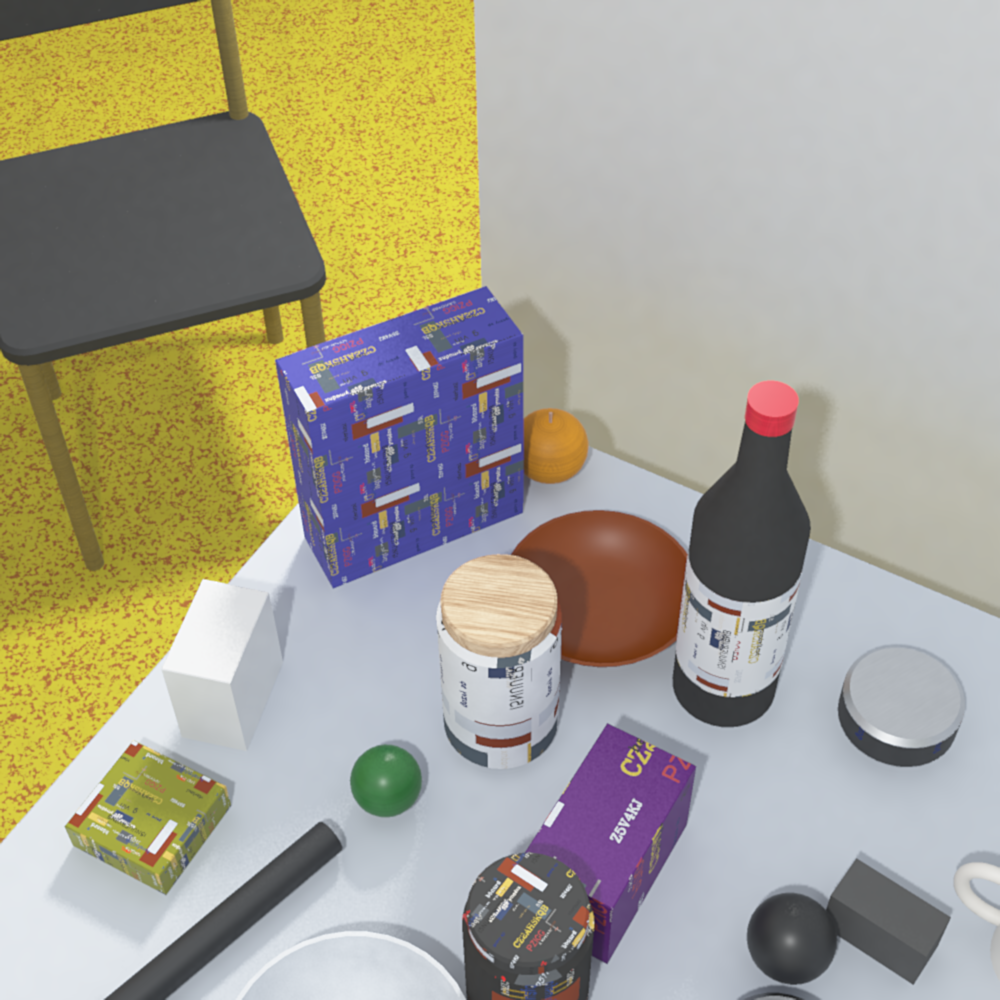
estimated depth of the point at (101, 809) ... 107.5 centimeters.
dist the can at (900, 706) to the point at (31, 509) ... 169.6 centimeters.
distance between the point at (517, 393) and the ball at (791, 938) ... 43.0 centimeters.
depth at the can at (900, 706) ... 111.4 centimeters.
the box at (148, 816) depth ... 107.1 centimeters.
